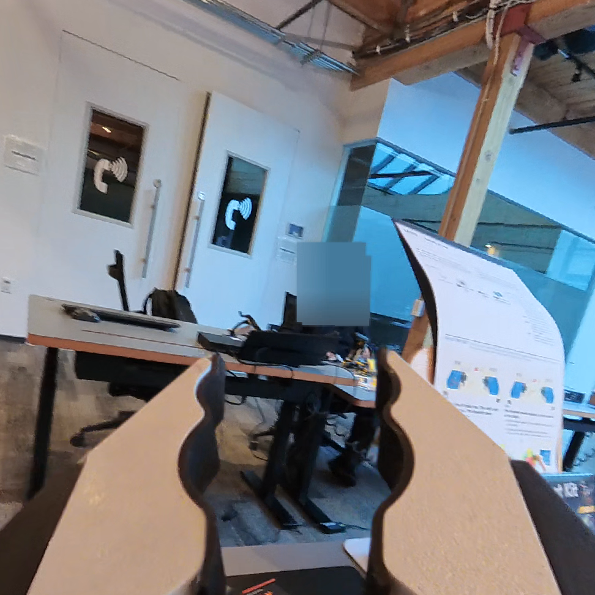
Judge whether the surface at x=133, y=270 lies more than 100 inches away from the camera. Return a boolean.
True
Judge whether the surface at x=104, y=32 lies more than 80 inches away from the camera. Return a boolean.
True
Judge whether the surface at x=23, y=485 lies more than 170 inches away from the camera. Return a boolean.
False
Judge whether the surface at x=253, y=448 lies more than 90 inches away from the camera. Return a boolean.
True
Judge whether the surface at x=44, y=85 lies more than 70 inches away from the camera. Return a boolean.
True
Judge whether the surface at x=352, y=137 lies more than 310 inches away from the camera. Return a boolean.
False
